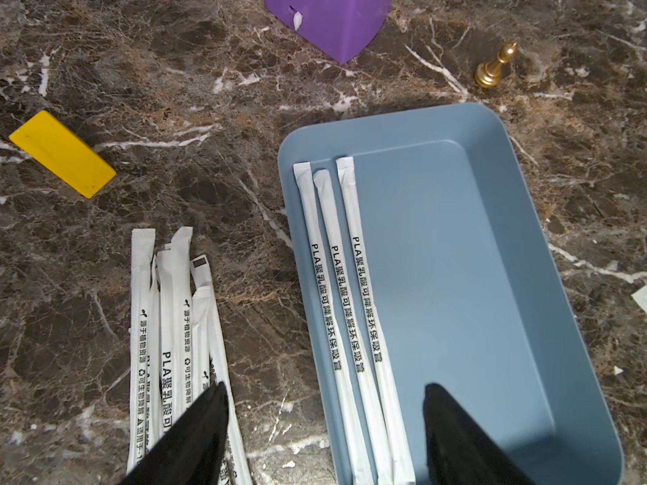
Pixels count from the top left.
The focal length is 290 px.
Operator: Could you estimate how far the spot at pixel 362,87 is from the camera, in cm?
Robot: 27.7 centimeters
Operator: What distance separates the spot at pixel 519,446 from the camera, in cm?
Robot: 22.6 centimeters
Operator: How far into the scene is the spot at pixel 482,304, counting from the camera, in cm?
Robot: 24.4 centimeters
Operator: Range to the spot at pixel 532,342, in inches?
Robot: 9.4 inches
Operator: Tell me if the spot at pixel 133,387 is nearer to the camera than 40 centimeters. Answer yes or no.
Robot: yes
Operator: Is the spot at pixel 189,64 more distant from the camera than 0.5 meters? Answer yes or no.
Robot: no
